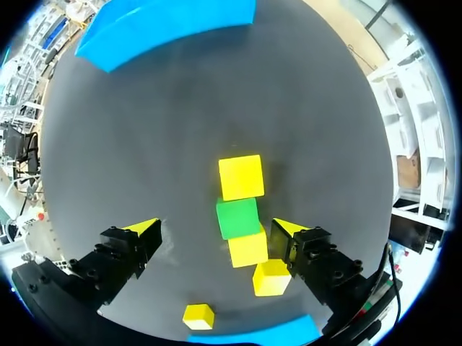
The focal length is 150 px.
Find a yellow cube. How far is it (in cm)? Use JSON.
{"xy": [241, 176], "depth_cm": 10.2}
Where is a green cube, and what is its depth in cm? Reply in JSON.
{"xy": [238, 215], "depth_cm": 10.3}
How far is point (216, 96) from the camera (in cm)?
13.0
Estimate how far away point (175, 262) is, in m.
0.137
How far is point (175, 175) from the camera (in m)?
0.135
